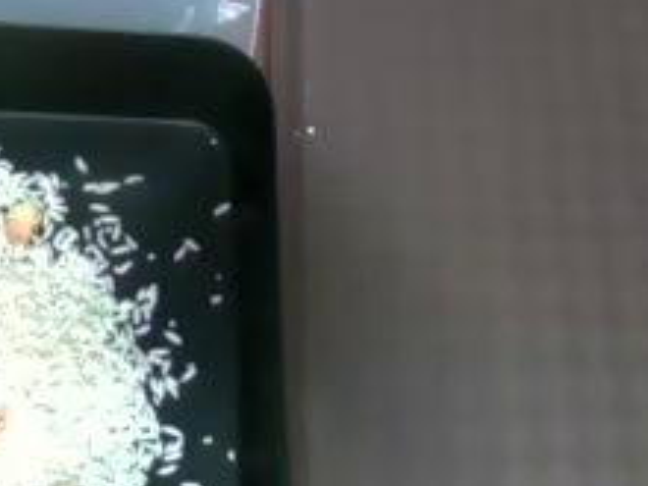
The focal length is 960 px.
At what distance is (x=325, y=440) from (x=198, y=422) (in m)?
0.04

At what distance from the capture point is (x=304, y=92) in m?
0.37

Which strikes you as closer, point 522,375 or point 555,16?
point 522,375

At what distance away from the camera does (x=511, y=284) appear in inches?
14.06

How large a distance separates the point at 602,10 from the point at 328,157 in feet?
0.47

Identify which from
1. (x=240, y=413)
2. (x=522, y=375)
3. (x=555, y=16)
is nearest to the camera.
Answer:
(x=240, y=413)

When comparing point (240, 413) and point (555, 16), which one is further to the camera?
point (555, 16)

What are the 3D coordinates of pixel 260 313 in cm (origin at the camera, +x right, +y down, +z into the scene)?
(-2.1, 2.4, 31.8)

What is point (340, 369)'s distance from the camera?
1.086ft

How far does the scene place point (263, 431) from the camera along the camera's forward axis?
0.30m

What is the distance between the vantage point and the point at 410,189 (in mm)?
364

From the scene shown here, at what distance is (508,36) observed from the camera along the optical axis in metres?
0.40

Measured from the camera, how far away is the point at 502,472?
12.91 inches

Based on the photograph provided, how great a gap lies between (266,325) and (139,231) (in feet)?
0.20

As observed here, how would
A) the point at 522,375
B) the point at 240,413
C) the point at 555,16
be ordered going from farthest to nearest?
the point at 555,16 > the point at 522,375 > the point at 240,413

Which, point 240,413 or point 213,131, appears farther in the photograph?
point 213,131

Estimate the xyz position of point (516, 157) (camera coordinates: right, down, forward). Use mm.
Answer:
(75, -33, 379)

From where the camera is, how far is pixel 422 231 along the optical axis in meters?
0.36

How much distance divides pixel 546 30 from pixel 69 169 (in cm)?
20.3

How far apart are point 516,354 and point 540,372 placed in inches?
0.42

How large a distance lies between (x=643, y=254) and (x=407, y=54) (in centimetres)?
12.1

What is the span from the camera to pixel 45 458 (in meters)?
0.30

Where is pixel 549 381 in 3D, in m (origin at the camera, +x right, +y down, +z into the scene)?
(0.082, 0.051, 0.345)
